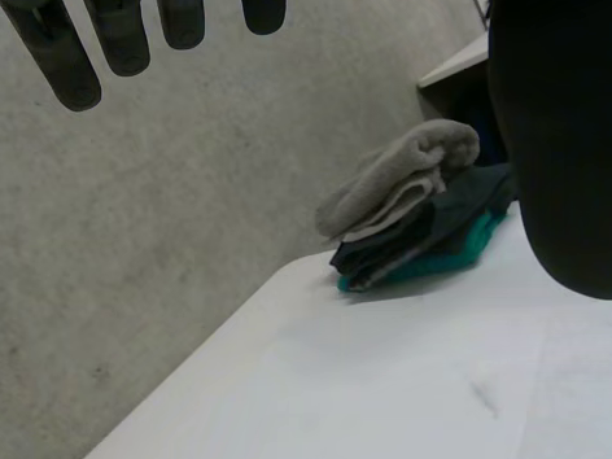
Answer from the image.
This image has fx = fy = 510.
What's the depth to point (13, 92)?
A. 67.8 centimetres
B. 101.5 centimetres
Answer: A.
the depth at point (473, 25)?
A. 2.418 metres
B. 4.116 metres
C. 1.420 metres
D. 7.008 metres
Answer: A.
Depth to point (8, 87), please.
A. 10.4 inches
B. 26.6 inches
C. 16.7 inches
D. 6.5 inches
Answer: B.
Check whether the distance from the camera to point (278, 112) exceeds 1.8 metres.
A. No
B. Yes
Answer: A.
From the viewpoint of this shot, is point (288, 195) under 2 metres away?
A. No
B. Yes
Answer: B.
